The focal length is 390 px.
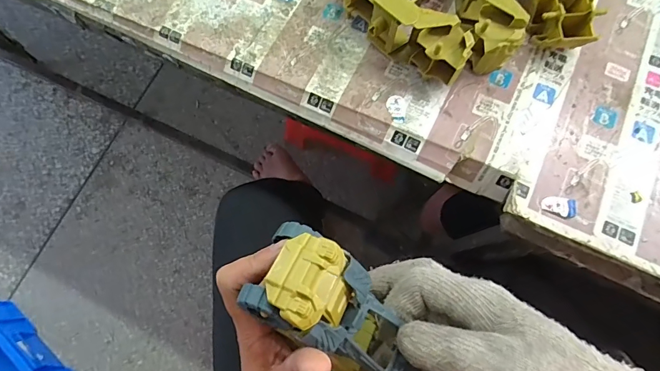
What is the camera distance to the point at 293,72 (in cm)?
40.8

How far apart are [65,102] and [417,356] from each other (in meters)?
1.334

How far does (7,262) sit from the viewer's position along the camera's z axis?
1058 mm

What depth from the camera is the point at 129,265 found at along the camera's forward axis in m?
1.049

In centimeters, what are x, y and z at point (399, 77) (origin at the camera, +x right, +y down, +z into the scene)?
(7.2, -11.4, 40.5)

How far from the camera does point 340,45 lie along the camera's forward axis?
416mm

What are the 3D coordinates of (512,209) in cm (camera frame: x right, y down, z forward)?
(16.7, 2.1, 37.2)

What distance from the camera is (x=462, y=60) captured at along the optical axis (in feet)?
1.157

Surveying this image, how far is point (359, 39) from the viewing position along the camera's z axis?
0.418m

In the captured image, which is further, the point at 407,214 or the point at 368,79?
the point at 407,214

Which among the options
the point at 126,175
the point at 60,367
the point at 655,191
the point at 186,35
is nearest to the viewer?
the point at 655,191

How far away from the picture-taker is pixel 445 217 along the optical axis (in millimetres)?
848

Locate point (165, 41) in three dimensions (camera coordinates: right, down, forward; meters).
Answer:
(-0.188, -0.165, 0.427)

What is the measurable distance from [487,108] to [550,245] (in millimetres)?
141

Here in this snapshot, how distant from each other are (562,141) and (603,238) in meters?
0.095

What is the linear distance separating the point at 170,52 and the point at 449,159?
330 millimetres

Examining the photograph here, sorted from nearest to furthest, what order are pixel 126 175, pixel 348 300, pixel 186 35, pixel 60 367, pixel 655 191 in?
pixel 348 300 → pixel 655 191 → pixel 186 35 → pixel 60 367 → pixel 126 175

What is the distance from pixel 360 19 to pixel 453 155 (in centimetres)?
18.0

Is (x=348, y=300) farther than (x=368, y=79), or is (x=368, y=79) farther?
(x=368, y=79)

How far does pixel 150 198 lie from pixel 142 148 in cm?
15.8

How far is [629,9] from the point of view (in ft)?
1.376

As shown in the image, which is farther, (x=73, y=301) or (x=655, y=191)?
(x=73, y=301)

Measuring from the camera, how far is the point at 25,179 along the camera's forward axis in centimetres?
111.4
